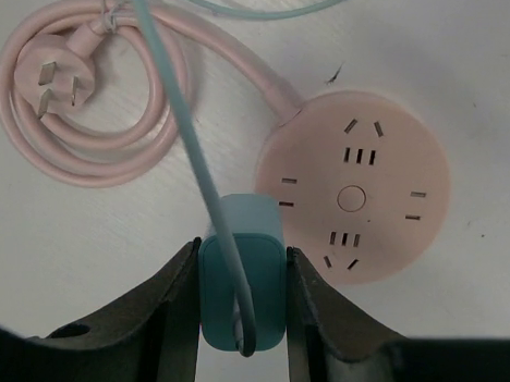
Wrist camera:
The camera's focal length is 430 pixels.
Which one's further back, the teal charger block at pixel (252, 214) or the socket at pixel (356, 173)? socket
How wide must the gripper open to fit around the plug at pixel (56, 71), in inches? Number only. 1.5
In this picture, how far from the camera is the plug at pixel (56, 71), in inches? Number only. 8.3
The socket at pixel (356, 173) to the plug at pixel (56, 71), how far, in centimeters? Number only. 15.8
